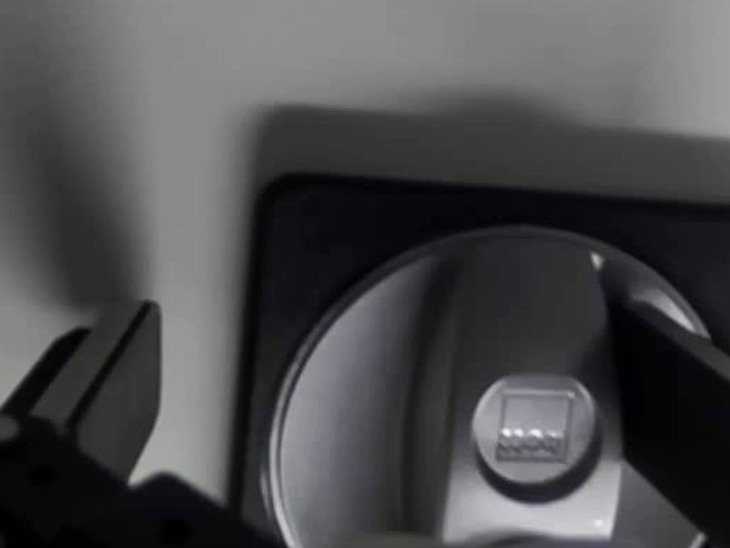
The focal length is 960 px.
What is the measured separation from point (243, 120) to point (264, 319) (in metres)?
0.035

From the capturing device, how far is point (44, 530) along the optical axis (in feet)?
0.307

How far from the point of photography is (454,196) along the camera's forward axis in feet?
0.552

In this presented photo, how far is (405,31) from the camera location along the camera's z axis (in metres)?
0.162

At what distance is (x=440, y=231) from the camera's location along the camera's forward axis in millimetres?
168

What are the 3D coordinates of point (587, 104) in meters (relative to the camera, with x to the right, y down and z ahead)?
(0.036, -0.028, 0.169)

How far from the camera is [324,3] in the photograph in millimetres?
159

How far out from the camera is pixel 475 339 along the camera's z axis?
166 mm

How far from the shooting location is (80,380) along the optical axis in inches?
5.05

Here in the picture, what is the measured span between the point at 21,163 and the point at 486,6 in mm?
82

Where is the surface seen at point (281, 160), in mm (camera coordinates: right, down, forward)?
(-14, -19, 164)

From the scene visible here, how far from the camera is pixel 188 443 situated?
0.176m

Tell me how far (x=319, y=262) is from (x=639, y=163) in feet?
0.183
